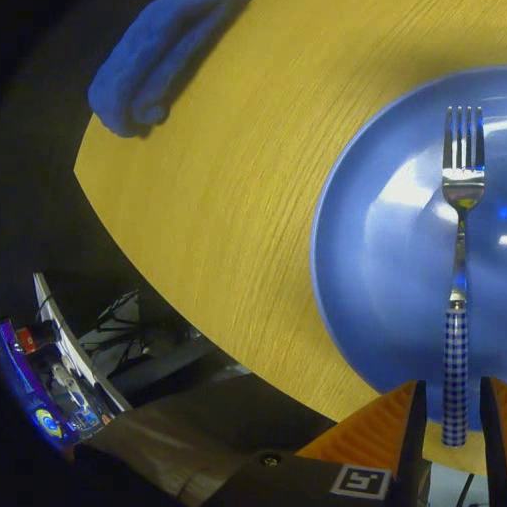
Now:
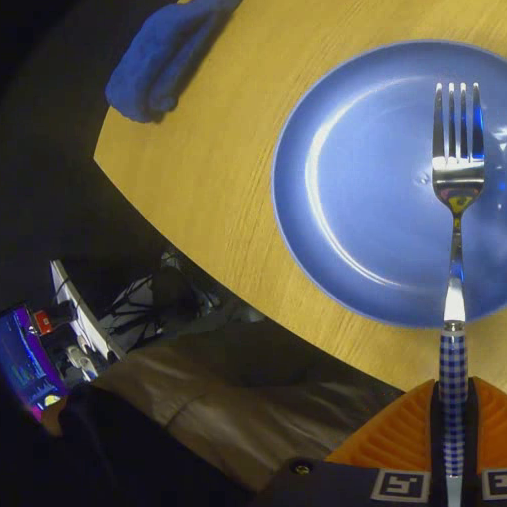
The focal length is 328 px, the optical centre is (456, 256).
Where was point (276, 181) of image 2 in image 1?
[321, 250]
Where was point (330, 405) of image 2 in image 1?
hidden
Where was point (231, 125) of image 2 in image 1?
[241, 148]
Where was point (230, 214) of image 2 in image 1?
[239, 272]
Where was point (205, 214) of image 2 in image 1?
[204, 267]
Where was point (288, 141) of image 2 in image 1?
[340, 189]
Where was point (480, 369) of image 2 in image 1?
out of view
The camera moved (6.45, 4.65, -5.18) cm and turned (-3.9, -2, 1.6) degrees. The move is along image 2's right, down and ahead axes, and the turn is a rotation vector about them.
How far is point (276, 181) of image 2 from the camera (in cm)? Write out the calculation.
Same point in image 1: (321, 250)
Lens distortion: too large to triangulate
Depth by eye ≈ 19.0 cm
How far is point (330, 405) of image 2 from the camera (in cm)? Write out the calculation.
Same point in image 1: hidden, so can't triangulate
Depth by eye ≈ 32.8 cm
